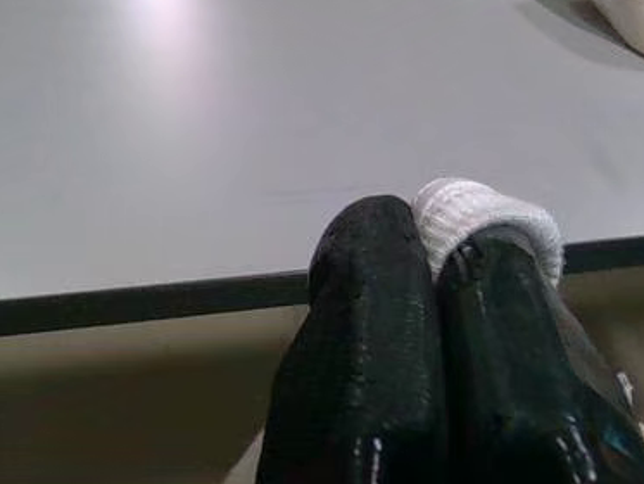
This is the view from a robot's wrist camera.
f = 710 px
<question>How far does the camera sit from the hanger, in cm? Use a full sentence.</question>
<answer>I can't answer that: there isn't a hanger in the photo.</answer>
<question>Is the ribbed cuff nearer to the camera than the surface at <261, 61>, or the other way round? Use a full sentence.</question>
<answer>Of the two, the surface at <261, 61> and the ribbed cuff, the one nearest the camera is the ribbed cuff.</answer>
